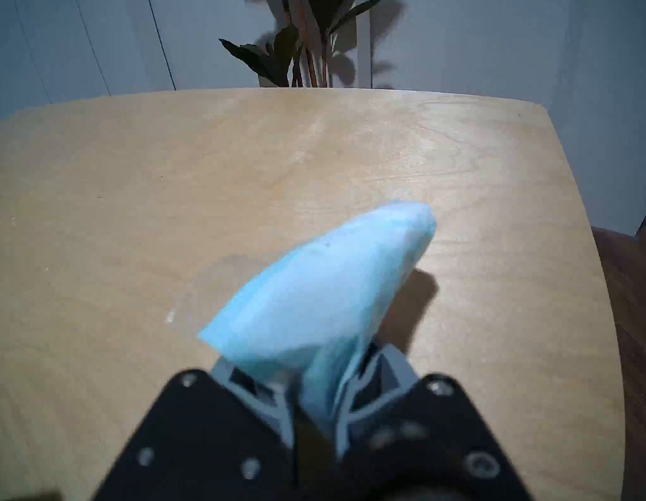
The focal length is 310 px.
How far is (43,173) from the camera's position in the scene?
0.28 m

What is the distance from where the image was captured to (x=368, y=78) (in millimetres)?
1335

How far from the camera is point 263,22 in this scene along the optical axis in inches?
46.70

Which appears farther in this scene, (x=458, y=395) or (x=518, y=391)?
(x=518, y=391)

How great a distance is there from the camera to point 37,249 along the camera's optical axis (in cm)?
18.6

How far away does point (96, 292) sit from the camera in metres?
0.15

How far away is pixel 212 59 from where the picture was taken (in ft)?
5.18

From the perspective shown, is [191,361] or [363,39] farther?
[363,39]

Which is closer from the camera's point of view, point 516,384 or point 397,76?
point 516,384

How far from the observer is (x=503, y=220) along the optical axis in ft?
0.53

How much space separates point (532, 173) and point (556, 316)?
117 mm

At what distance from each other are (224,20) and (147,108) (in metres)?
1.41

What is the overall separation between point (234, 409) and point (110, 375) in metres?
0.08

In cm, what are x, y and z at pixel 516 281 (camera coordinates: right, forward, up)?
(8.6, 13.3, -1.4)

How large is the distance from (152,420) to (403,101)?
12.93 inches

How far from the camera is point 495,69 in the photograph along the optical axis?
113.8 cm

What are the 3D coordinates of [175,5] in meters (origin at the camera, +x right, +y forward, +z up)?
(-0.803, 1.426, 1.337)

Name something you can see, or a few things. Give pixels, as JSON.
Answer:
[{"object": "pale mint packet", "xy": [322, 300]}]
